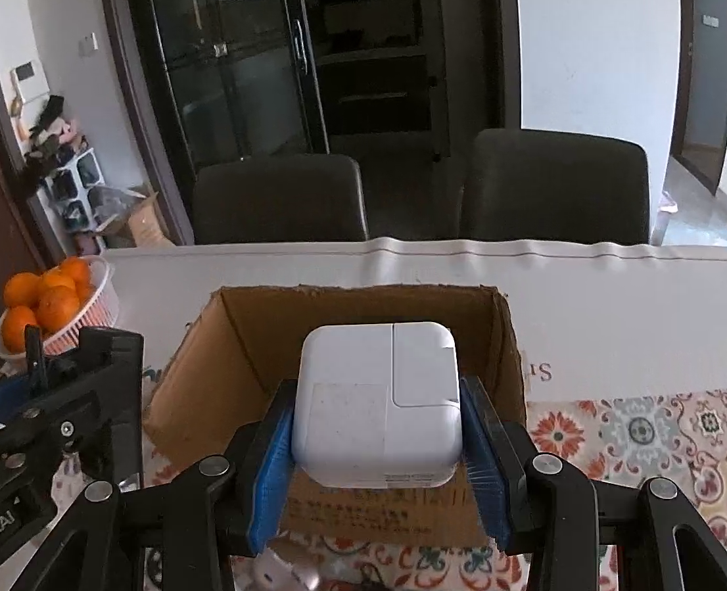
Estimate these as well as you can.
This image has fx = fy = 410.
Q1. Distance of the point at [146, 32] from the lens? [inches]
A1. Around 50 in

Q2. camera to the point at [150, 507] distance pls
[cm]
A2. Around 7 cm

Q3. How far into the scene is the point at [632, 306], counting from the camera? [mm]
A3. Around 444 mm

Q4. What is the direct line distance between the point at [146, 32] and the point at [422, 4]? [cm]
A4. Around 114 cm

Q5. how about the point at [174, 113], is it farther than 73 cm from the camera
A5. Yes

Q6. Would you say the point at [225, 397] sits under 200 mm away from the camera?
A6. No

